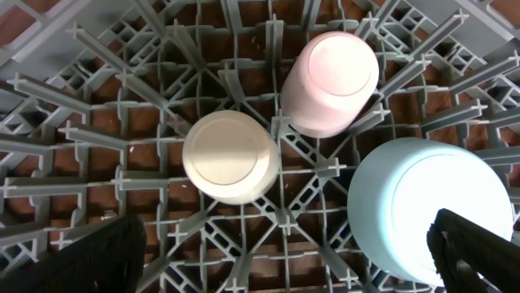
(1) Which horizontal and vertical shift centers the end effector on the pale pink cup at 332,79?
(a) right 34 millimeters / up 20 millimeters
(b) left 34 millimeters / up 20 millimeters
Solution: a
(2) Does reaching the white cup at 230,157 mean moving the hand left or right?
(a) left
(b) right
Solution: a
(3) Tell me whether the jaws would still fall short of the white cup at 230,157 once pushed 200 millimeters along their axis.
(a) Yes
(b) No
Solution: b
